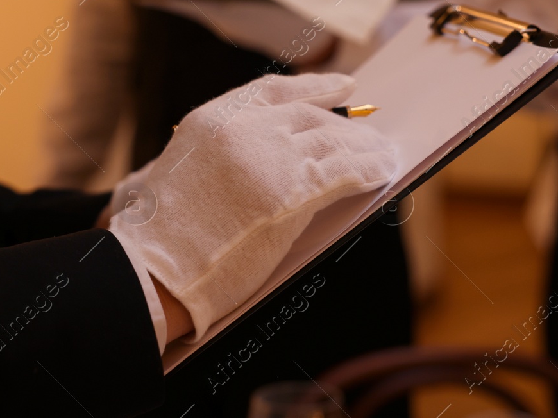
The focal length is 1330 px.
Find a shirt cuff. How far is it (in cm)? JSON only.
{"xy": [147, 293], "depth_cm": 82.7}
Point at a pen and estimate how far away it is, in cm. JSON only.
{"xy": [342, 113], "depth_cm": 88.0}
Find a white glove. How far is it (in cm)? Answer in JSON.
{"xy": [248, 186], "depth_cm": 81.8}
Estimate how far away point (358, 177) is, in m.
0.818
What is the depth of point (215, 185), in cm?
83.0
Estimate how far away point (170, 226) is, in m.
0.839
